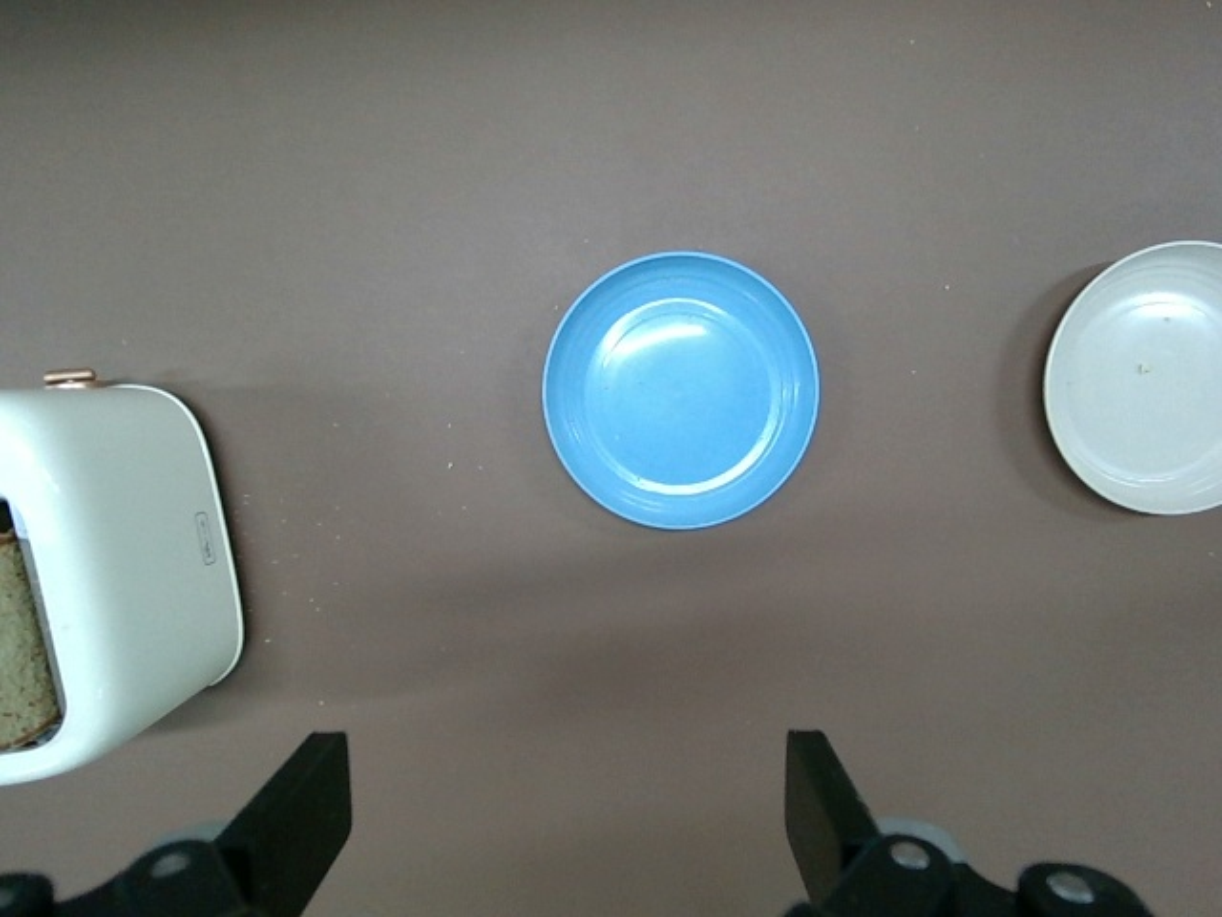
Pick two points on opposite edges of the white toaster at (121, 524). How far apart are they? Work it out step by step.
Actual span ≈ 23.0 cm
Edges: (121, 384), (121, 742)
Span in pixels = 742 − 384 = 358 px
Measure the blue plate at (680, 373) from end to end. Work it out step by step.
Actual span ≈ 19.8 cm
Edges: (680, 253), (680, 528)
Span in pixels = 528 − 253 = 275 px
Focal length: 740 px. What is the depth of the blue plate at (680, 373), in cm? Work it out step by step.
Depth = focal length × actual span ÷ span in pixels = 740 × 19.8 ÷ 275 = 53.3 cm
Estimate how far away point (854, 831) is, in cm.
11.4
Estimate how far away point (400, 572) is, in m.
0.566
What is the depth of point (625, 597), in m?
0.569
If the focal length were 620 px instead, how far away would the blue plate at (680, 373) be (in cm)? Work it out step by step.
Depth = focal length × actual span ÷ span in pixels = 620 × 19.8 ÷ 275 = 44.6 cm
